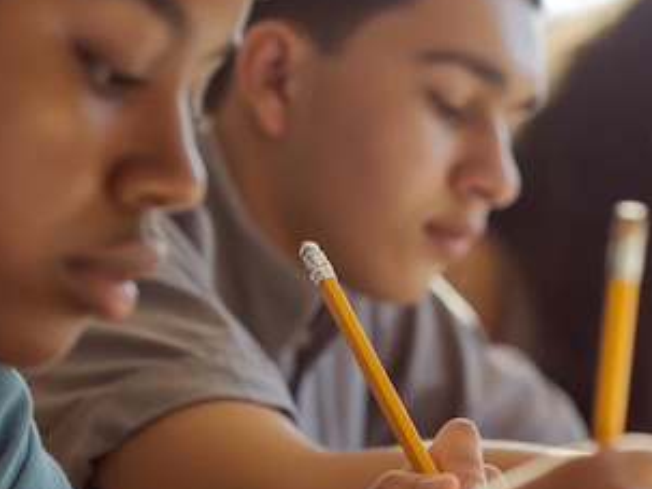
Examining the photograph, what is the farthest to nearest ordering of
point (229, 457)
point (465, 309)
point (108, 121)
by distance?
point (465, 309), point (229, 457), point (108, 121)

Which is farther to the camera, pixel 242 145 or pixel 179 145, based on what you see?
pixel 242 145

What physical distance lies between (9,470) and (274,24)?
221 mm

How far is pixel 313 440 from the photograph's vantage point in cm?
67

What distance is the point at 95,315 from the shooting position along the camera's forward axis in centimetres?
39

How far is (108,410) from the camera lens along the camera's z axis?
0.63m

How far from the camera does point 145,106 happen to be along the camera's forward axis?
380 millimetres

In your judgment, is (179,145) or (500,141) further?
(500,141)

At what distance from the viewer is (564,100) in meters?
1.06

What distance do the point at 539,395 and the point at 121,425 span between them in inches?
14.5

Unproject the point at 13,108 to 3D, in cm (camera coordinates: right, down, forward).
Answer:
(-6, -3, 36)

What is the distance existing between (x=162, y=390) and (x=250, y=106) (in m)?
0.13

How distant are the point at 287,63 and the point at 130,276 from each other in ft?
0.98

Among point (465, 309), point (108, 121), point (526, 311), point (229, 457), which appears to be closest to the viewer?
point (108, 121)

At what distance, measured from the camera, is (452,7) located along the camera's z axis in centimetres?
69

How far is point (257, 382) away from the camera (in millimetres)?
642

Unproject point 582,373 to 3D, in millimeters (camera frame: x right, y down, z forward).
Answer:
(152, 77, 1043)

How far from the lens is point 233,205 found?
702 millimetres

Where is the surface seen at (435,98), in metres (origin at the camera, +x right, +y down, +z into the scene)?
(0.04, -0.06, 0.68)

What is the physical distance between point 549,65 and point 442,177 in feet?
1.04

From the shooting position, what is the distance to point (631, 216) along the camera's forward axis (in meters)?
0.38

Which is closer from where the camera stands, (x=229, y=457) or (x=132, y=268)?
(x=132, y=268)

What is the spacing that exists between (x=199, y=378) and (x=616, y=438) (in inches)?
11.1
